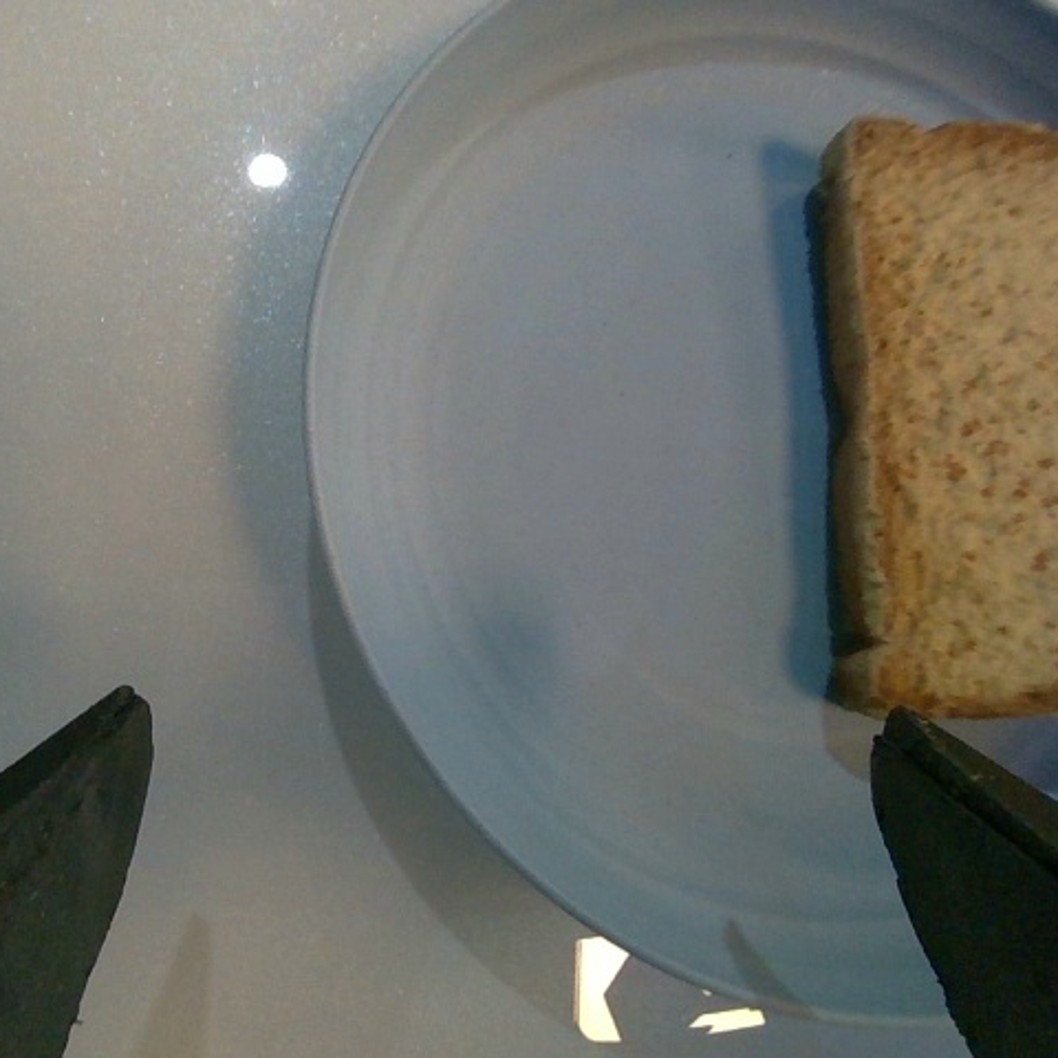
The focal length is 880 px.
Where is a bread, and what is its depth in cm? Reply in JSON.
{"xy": [975, 236], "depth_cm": 16.0}
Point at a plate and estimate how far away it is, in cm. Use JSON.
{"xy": [569, 417], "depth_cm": 17.2}
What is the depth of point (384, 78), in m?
0.187
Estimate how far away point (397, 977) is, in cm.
15.6
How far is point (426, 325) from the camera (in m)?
0.168
